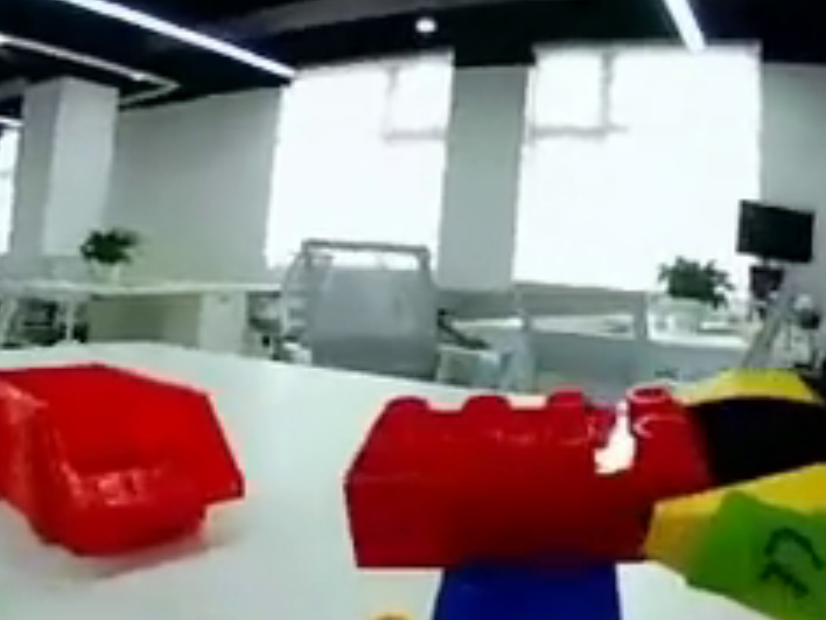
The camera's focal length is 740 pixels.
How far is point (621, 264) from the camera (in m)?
4.709
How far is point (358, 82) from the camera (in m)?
5.380
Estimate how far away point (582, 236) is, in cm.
479.6
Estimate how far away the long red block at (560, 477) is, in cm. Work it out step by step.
Real span ~ 5.9 cm
Endpoints: (347, 483), (704, 473)
Span in the image = sqrt((704 - 347)**2 + (483 - 473)**2) = 357 px
Depth = focal length * real span / span in the image = 740 * 5.9 / 357 = 12.2 cm
